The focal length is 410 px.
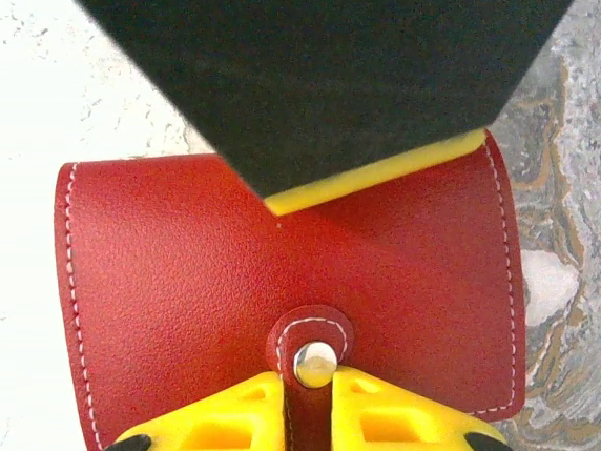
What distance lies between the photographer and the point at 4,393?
0.106 m

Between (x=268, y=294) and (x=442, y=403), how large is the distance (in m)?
0.049

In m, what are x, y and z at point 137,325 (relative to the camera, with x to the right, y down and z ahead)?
(-0.036, 0.022, 0.089)

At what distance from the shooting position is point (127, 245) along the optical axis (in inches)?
3.54

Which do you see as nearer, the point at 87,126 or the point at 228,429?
the point at 228,429

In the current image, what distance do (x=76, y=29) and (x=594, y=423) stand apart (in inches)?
7.26

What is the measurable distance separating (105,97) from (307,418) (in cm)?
10.0

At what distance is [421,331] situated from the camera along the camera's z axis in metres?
0.093

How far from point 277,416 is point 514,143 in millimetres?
102

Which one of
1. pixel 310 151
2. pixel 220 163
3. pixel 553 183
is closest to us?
pixel 310 151

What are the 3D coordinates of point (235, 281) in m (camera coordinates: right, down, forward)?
(-0.014, 0.012, 0.090)

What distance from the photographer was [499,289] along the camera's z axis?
3.73 inches

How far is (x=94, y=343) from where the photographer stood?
0.293 feet

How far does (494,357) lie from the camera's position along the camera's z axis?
96 mm

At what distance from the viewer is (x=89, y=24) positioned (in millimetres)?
119

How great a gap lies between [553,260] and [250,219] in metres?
0.089

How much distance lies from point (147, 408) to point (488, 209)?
9.0 cm

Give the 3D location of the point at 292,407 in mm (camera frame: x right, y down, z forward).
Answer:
(-2, 38, 86)

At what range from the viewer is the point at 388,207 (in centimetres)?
9.3

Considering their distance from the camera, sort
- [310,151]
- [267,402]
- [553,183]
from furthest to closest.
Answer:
1. [553,183]
2. [267,402]
3. [310,151]

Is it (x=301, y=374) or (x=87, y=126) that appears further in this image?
(x=87, y=126)

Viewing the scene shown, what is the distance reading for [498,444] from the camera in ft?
0.196

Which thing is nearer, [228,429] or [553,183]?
[228,429]
